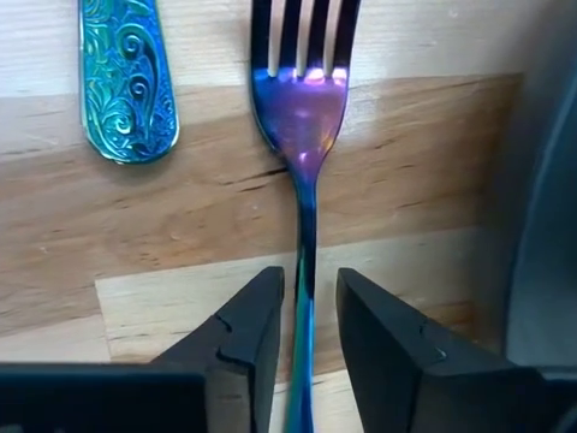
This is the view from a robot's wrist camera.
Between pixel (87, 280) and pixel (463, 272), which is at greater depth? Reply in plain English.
Pixel (463, 272) is more distant.
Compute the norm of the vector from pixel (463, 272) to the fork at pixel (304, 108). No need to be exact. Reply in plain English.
They're about 3 inches apart.
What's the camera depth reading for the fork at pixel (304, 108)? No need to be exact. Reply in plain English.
Roughly 4 inches from the viewpoint.
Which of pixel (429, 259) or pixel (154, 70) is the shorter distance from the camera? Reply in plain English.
Pixel (154, 70).
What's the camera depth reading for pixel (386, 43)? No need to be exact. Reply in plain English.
About 4 inches.
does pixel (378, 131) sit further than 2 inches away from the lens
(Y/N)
Y
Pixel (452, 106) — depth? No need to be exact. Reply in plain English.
4 inches or so.
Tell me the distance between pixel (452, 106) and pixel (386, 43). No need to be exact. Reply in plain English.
~1 inch
